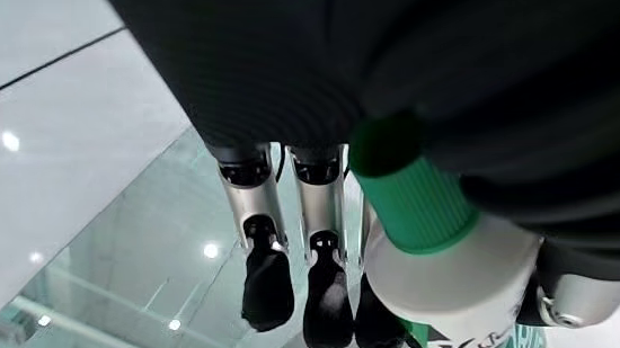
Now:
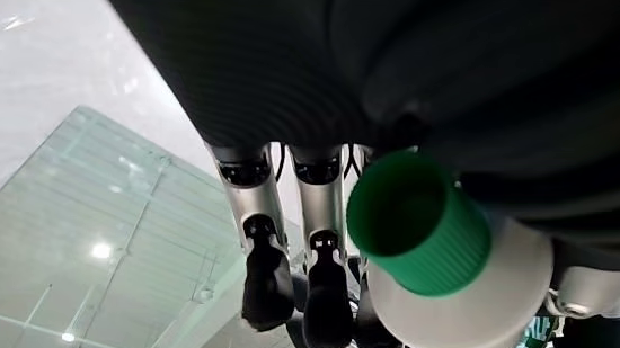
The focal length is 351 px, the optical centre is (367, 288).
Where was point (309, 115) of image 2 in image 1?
on the gripper
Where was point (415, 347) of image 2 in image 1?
moved
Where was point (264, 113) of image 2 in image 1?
on the gripper
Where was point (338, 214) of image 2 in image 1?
on the gripper
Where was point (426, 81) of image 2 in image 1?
on the gripper
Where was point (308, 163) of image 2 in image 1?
on the gripper
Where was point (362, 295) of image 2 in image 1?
on the gripper
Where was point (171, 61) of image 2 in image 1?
on the gripper
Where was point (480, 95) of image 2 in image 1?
on the gripper
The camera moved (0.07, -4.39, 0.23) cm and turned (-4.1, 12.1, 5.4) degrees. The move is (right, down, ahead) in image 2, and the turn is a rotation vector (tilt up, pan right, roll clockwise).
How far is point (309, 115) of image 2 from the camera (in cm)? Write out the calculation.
Same point in image 1: it moves with the camera, so can't triangulate
Depth by eye ≈ 7.0 cm
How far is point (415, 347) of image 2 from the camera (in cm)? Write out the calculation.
Same point in image 1: it moved, so can't triangulate
Depth by eye ≈ 10.5 cm
